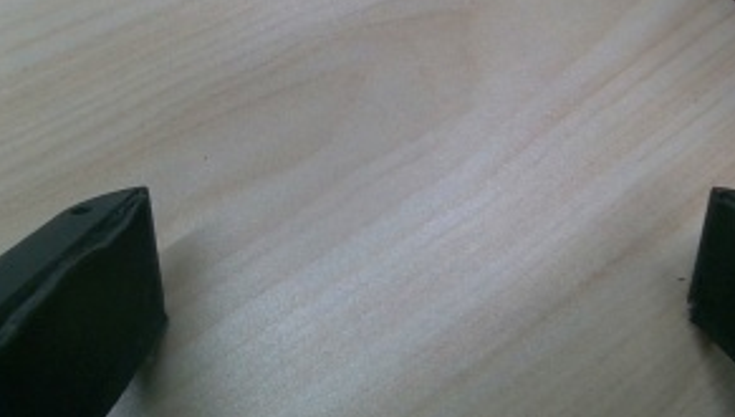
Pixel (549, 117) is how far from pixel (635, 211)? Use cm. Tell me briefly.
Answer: That's roughly 2.6 cm.
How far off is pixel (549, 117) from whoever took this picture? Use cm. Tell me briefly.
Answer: 11.6 cm from the camera.
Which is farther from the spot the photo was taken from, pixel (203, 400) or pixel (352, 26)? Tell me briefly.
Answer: The more distant is pixel (352, 26).
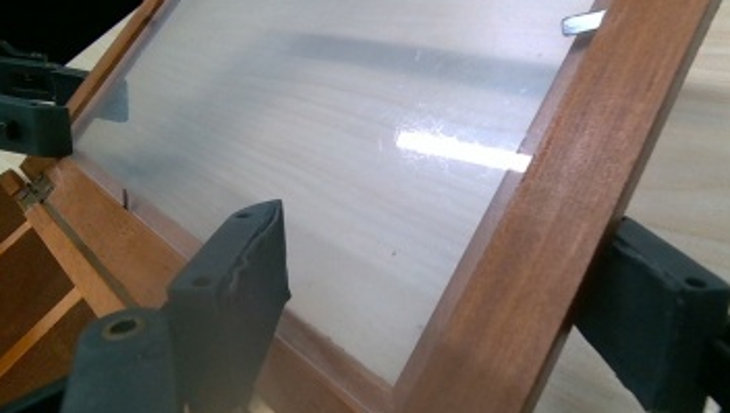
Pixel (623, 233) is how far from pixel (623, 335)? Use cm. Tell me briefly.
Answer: That's roughly 1.7 cm.
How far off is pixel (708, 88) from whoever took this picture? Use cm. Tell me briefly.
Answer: 16.1 cm from the camera.
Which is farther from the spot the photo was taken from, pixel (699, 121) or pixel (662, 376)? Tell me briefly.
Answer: The more distant is pixel (699, 121).
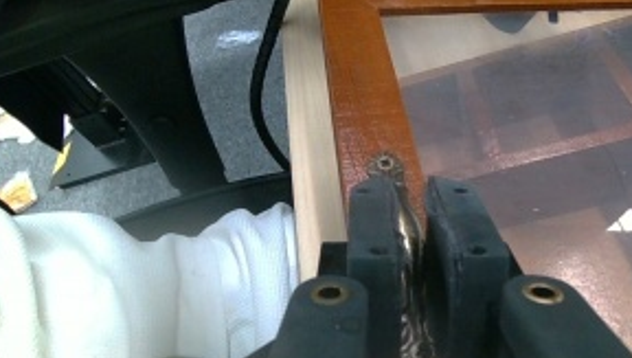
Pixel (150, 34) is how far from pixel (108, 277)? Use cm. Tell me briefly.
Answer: That's roughly 19.7 cm.
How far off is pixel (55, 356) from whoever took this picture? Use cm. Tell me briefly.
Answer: 27.7 cm from the camera.
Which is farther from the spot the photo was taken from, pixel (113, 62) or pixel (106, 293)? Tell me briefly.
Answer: The more distant is pixel (113, 62).
